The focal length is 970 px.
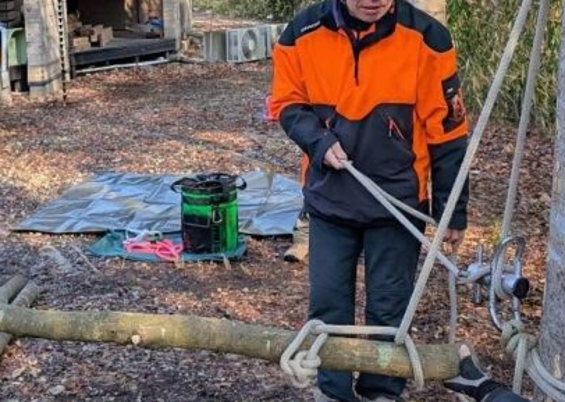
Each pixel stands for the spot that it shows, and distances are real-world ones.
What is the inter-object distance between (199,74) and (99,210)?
827 centimetres

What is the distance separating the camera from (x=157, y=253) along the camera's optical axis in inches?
270

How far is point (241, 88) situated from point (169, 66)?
8.99ft

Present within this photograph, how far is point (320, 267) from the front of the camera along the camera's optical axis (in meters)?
3.77

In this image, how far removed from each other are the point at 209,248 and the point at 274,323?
131 centimetres

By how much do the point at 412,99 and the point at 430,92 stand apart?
0.24 feet

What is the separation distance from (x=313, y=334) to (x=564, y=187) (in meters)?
0.86

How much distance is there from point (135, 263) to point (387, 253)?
3405mm

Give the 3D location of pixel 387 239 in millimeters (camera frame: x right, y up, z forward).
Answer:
(401, -149, 3703)

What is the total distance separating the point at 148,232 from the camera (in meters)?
7.17

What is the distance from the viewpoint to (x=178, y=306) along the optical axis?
590cm

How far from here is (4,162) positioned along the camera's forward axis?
996cm

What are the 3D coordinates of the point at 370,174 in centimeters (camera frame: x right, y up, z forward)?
(33, 10, 365)

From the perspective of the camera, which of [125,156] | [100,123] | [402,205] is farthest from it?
[100,123]

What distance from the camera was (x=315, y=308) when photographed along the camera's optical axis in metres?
3.79

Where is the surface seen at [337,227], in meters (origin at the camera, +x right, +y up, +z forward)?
(0.21, -0.10, 3.75)

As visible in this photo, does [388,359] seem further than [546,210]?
No

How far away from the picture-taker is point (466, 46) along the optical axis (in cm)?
1128

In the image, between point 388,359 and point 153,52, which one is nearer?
point 388,359

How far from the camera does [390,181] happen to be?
12.0 feet

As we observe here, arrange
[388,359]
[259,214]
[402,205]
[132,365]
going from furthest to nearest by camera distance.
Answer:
[259,214] → [132,365] → [402,205] → [388,359]

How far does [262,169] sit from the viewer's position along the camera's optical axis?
9.43 metres

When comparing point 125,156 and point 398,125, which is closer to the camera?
point 398,125
